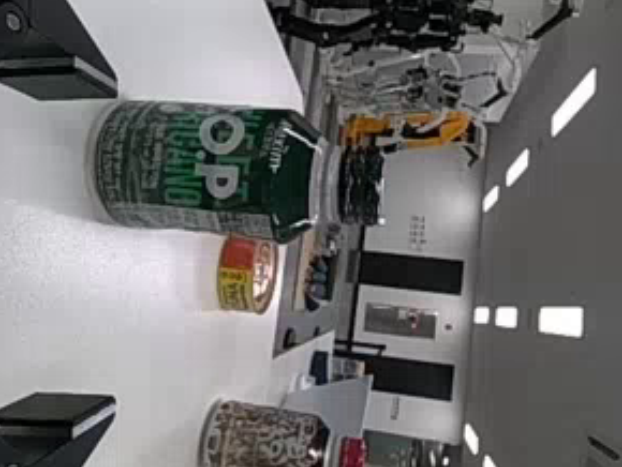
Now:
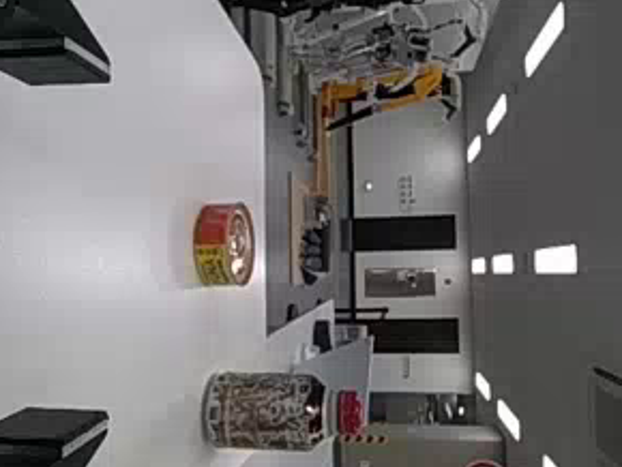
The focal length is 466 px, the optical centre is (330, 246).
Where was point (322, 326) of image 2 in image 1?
[321, 357]
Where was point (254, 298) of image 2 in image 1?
[267, 327]
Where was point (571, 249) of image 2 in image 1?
[578, 312]
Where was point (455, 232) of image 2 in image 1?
[462, 278]
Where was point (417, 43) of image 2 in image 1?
[448, 89]
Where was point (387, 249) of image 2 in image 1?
[391, 286]
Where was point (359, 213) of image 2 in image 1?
[368, 246]
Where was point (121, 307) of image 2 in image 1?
[141, 323]
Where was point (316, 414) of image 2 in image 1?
[318, 459]
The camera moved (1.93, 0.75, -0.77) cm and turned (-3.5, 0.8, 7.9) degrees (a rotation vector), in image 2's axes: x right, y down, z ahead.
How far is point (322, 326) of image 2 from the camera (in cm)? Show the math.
Same point in image 1: (321, 357)
Lens distortion: small
With the camera's turn undone = (321, 357) rotated by (3.5, -0.8, -7.9) degrees = (328, 328)
Shift in x = 328 − 322 = 6 px, too small to triangulate
Depth by eye ≈ 169.4 cm
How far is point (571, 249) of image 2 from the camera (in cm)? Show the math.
Same point in image 1: (578, 312)
Lens distortion: small
With the camera's turn undone = (578, 312) rotated by (3.5, -0.8, -7.9) degrees = (573, 249)
Shift in x = 573 − 571 = 2 px, too small to triangulate
Depth by eye ≈ 467.2 cm
